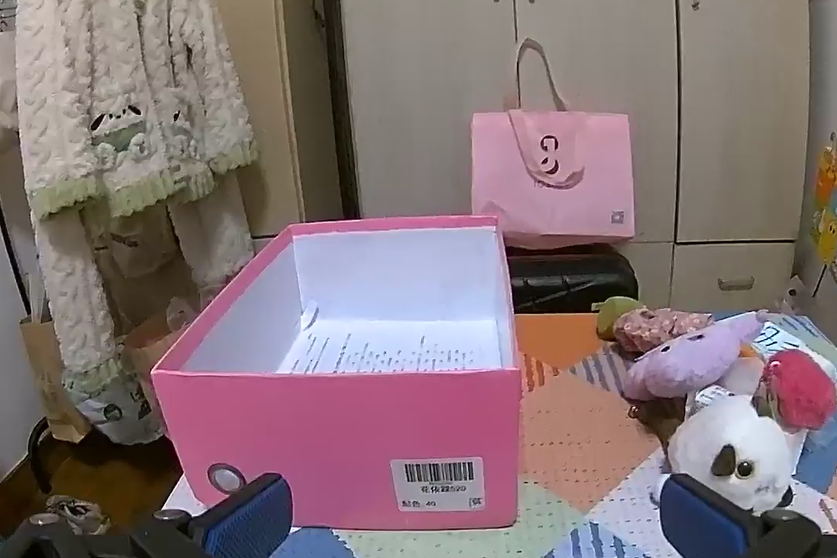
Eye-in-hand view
depth at the purple plush @ 692,361 (cm): 37.2
the purple plush @ 692,361 distance from the white plush @ 731,448 (cm): 9.3
distance camera to the white plush @ 731,448 (cm): 29.1
object width the purple plush @ 692,361 (cm): 3.9
